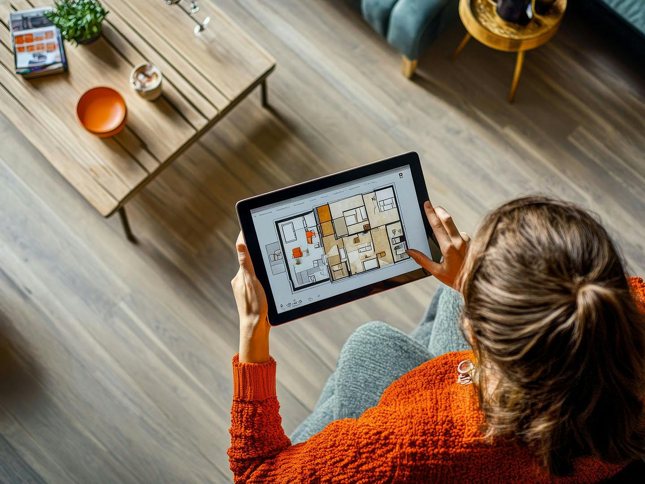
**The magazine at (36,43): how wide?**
The magazine at (36,43): about 18.3 centimeters.

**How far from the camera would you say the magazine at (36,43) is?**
It's about 249.8 centimeters away.

